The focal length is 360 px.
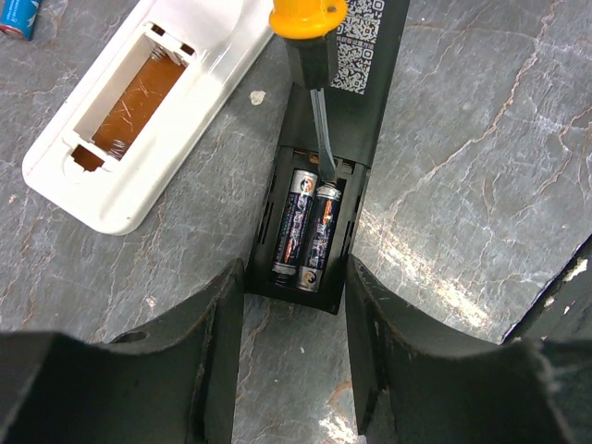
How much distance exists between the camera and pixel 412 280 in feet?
0.507

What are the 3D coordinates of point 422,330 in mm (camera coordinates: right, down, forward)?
(26, 24, 79)

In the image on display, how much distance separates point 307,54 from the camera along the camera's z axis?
0.087 metres

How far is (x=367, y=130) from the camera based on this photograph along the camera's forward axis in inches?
5.63

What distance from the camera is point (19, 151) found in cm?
15.3

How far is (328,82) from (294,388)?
0.392ft

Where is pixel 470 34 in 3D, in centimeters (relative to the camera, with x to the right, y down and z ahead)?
(7.6, -8.5, 16.2)

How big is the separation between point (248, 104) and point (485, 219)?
0.114 m

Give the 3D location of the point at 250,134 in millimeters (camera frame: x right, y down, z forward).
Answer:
(-22, -38, 156)

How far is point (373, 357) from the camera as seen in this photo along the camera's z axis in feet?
0.310

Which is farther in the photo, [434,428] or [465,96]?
[465,96]

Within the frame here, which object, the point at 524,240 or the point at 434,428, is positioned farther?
the point at 524,240

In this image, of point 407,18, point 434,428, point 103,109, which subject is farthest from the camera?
point 407,18

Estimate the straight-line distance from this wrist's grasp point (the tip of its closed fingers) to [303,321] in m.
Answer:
0.022

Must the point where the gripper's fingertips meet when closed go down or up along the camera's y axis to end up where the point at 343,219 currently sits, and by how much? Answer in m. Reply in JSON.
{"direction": "up", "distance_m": 0.021}

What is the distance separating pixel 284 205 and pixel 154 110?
0.065 meters

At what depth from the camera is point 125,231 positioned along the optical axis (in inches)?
5.55

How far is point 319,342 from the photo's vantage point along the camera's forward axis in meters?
0.152

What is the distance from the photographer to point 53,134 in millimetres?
136

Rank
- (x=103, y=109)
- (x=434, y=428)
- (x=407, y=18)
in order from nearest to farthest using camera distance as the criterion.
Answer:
(x=434, y=428)
(x=103, y=109)
(x=407, y=18)

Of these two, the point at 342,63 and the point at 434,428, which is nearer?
the point at 434,428

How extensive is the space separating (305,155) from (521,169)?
97 mm

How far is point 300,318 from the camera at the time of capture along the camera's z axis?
152mm

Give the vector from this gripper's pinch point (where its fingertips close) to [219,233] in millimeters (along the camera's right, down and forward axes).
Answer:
(-32, -15, 4)

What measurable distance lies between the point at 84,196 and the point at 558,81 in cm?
20.5

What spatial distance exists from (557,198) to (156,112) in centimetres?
17.2

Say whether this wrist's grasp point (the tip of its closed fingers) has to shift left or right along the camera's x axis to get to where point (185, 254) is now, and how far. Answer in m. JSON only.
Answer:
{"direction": "left", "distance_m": 0.046}
